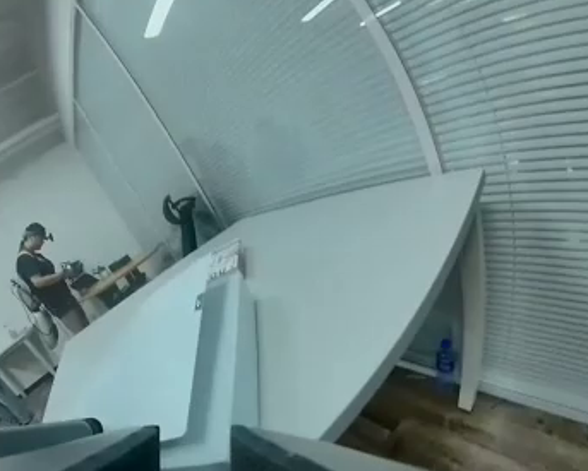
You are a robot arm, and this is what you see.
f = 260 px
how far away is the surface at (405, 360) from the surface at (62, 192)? The vector from the surface at (62, 192) to the surface at (405, 360) has a length of 12.2 feet.
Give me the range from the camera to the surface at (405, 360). By my estimate, the surface at (405, 360) is 3.4 feet from the camera.
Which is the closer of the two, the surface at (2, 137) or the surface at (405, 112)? Looking at the surface at (2, 137) and the surface at (405, 112), the camera sits closer to the surface at (405, 112).
